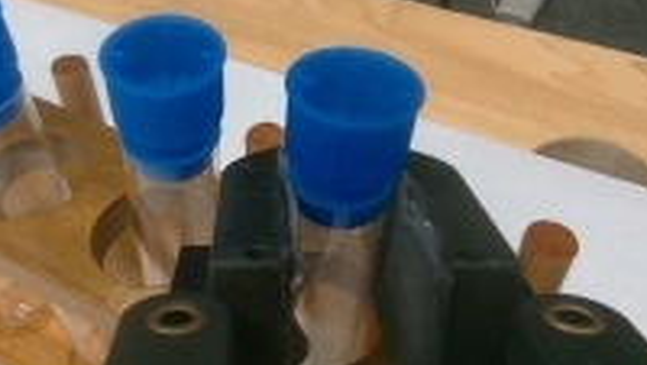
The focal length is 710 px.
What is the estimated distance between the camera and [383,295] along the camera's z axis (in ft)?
0.295

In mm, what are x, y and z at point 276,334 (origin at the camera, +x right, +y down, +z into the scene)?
(-5, 16, 75)

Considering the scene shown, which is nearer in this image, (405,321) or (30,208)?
(405,321)

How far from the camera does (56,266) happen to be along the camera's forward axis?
0.116 meters

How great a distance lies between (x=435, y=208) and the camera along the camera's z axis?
0.272 feet

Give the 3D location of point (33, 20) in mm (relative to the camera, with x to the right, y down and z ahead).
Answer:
(-133, -74, 312)

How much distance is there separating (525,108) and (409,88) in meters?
0.237

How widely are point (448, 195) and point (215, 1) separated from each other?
0.957ft

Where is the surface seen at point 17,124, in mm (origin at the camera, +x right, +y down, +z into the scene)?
(-49, -9, 109)

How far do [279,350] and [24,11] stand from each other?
294 millimetres

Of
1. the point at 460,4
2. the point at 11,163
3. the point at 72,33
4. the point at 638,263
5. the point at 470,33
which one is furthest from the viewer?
the point at 460,4

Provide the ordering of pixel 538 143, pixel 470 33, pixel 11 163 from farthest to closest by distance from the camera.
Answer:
pixel 470 33, pixel 538 143, pixel 11 163

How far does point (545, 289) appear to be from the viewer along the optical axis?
0.417ft

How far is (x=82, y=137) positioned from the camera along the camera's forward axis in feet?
0.442

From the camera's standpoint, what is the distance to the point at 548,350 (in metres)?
0.066

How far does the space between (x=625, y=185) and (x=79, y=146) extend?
0.605 ft

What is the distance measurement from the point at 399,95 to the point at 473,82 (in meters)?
0.245

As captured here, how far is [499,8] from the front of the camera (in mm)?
1338

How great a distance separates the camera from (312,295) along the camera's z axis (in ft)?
0.274

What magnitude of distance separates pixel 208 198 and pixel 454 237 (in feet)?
0.105

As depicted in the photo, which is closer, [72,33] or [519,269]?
[519,269]

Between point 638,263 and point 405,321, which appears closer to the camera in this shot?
point 405,321

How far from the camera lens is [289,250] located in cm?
7.7
